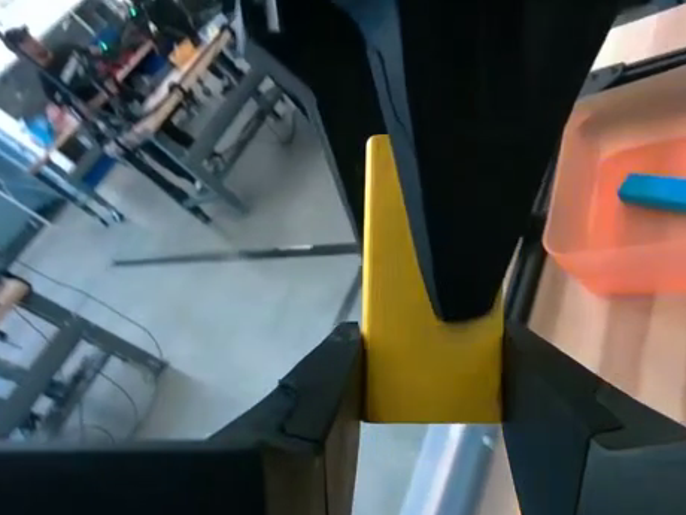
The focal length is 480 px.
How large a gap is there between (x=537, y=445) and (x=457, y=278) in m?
0.031

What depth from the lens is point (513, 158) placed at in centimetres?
8.0

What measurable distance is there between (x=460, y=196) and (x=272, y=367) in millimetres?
2227

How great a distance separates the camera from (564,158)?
41.2cm

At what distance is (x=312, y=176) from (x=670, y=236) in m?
2.958

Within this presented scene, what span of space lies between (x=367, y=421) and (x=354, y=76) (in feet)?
0.283

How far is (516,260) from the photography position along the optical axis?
1.442ft

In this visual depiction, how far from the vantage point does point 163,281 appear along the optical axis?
12.613 feet

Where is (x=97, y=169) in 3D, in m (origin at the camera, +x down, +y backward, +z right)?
(-0.846, -4.854, -2.345)

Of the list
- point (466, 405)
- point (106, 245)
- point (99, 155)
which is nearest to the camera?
point (466, 405)

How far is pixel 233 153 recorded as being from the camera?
3860 millimetres

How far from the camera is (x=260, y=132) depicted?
4314 millimetres

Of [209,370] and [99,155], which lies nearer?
[209,370]

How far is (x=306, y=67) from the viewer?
12.5 cm

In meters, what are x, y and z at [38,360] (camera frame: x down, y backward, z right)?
(0.527, -2.585, -1.550)

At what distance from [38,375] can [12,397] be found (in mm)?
140

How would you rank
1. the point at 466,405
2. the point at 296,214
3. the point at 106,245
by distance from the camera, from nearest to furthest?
the point at 466,405
the point at 296,214
the point at 106,245

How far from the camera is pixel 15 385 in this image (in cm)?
260.8

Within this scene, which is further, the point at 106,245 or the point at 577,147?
the point at 106,245

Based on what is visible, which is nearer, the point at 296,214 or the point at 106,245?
the point at 296,214

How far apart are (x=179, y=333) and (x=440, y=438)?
2.927m

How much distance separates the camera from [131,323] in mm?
3658

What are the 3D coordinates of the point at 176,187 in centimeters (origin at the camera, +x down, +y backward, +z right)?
(-53.0, -378.2, -124.8)
